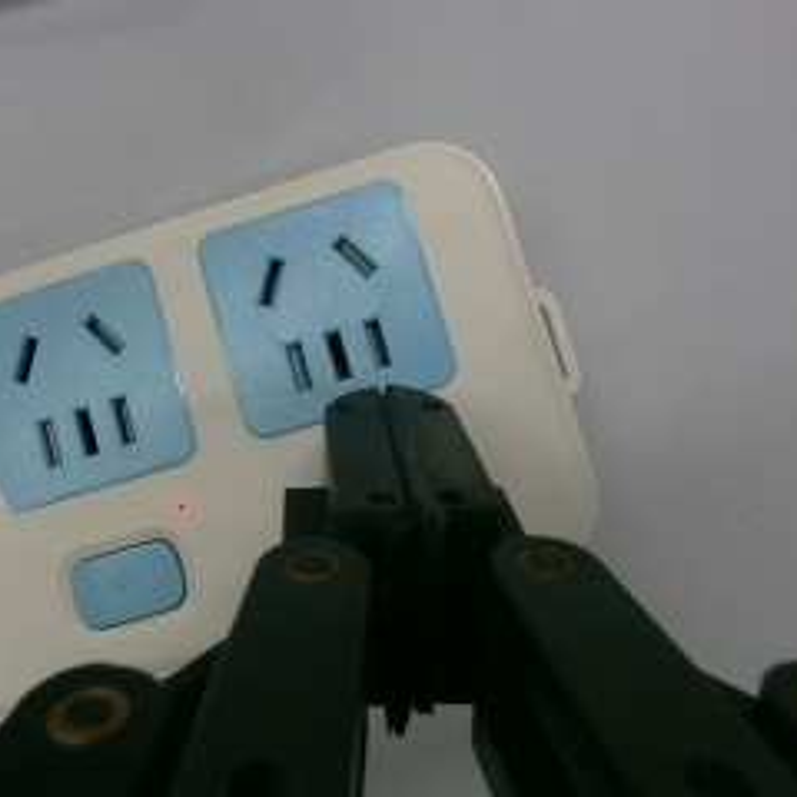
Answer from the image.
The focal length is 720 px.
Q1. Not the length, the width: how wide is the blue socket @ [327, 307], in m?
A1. Approximately 0.03 m.

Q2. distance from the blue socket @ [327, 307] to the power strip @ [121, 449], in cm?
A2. Approximately 4 cm.

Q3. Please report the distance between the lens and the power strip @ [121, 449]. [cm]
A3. Approximately 11 cm.

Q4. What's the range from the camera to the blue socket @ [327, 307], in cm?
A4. Approximately 11 cm.

